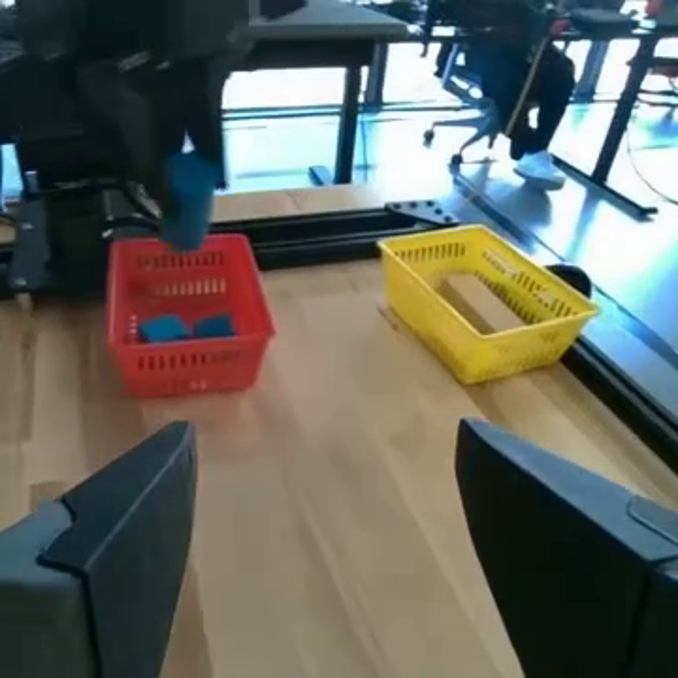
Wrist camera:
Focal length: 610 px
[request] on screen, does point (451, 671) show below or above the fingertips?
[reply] In the 2D image, point (451, 671) is below the fingertips.
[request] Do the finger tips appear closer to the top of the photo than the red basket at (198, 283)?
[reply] No.
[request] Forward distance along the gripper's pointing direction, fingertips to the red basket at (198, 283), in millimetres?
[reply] That'd be 431 mm.
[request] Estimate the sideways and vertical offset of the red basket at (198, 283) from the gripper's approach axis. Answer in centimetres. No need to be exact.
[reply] It's 8 cm to the left and 9 cm down.
